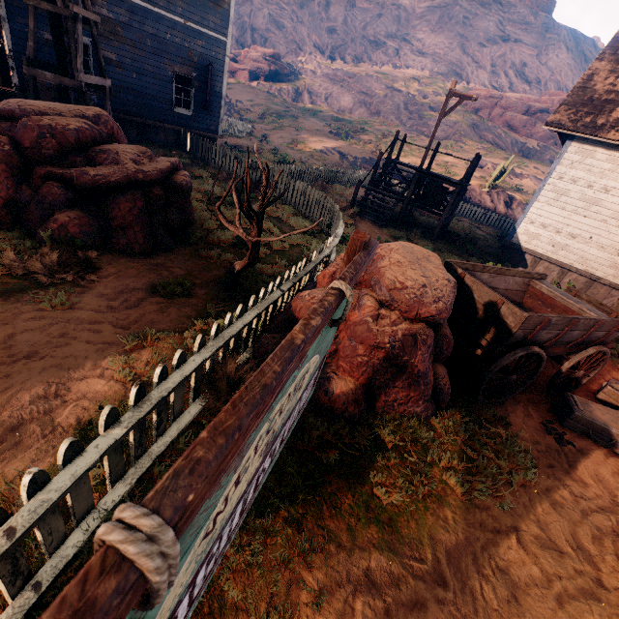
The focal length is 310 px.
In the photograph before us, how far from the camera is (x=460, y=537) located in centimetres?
301

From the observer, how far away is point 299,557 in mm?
2518

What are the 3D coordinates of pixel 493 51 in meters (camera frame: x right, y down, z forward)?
(33.43, -46.77, 56.16)

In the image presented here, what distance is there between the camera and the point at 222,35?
46.6ft

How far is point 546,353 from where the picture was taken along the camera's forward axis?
496 centimetres

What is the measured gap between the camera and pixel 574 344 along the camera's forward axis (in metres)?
4.98

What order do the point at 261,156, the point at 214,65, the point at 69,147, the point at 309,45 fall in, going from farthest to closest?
the point at 309,45 > the point at 261,156 > the point at 214,65 > the point at 69,147

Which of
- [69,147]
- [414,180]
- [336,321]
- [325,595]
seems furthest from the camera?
[414,180]

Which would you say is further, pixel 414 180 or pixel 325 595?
pixel 414 180

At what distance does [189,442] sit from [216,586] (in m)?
1.22

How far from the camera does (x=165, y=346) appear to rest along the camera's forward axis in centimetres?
409

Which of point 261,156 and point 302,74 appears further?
point 302,74

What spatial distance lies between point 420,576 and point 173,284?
196 inches

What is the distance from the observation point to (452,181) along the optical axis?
11.8 metres

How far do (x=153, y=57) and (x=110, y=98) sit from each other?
251cm

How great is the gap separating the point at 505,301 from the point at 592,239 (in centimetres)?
1037

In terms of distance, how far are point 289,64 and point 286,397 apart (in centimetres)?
6599

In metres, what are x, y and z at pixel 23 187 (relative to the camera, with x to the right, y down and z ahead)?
(-4.91, -2.10, 5.31)

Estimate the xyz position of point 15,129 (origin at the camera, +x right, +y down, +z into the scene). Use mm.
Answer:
(-4853, -2982, 5117)

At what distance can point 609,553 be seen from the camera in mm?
3213

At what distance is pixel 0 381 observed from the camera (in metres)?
3.13

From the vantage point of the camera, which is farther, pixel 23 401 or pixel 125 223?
pixel 125 223

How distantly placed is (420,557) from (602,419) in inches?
155
